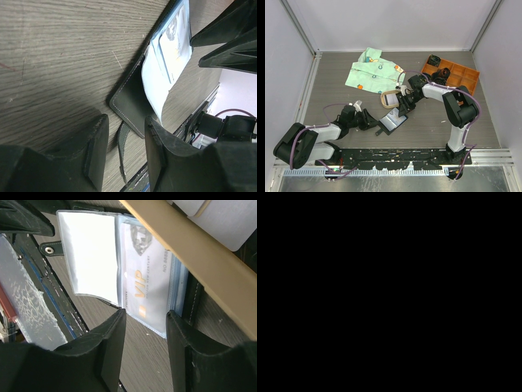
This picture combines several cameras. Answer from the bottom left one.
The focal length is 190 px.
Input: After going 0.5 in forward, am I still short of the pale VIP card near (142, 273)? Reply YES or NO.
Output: YES
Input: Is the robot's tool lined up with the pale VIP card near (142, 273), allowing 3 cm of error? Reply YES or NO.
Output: YES
